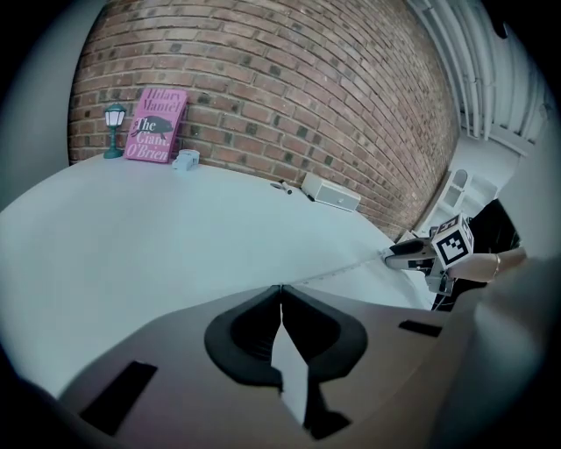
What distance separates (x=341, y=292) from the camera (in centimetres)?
16.5

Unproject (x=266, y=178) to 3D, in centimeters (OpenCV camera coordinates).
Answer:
(-5.2, -18.7, 54.0)

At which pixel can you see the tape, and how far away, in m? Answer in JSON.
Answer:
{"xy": [343, 271], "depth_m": 0.210}

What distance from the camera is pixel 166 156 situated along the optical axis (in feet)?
0.982

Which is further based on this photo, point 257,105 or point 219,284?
point 257,105

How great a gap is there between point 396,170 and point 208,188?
1159mm

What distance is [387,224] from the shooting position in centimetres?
112.6

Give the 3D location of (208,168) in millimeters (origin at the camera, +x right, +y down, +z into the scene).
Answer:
(-242, -183, 400)

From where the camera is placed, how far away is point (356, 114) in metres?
0.460

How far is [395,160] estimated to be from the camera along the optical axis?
2.251ft

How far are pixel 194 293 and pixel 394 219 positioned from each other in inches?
64.75

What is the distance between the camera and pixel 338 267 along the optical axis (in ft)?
0.702

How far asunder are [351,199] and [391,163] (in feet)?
1.800

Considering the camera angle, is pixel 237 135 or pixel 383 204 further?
pixel 383 204

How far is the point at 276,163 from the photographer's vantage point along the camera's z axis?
0.515m

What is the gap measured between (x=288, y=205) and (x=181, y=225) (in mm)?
265

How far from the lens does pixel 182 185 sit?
0.256 meters

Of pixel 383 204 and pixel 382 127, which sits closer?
pixel 382 127
